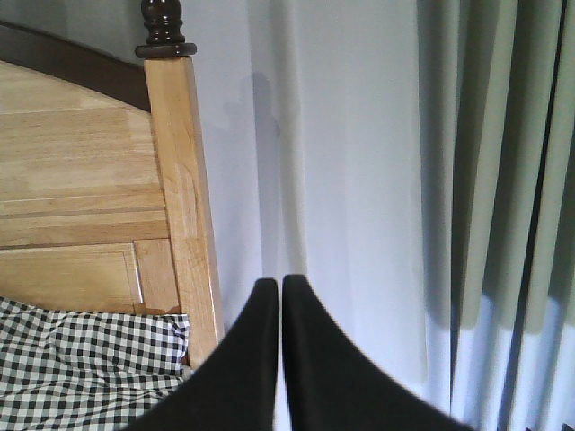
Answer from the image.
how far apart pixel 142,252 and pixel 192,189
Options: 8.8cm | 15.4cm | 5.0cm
15.4cm
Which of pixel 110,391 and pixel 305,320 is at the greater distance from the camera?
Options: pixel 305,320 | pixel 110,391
pixel 110,391
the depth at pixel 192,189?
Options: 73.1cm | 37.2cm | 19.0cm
73.1cm
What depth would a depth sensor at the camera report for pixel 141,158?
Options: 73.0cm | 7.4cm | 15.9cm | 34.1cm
73.0cm
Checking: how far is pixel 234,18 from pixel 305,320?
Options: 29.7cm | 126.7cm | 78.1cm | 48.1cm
78.1cm
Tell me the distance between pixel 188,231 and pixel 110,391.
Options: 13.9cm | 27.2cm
27.2cm
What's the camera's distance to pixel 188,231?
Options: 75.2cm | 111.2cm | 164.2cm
75.2cm
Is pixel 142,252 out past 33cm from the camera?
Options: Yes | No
Yes
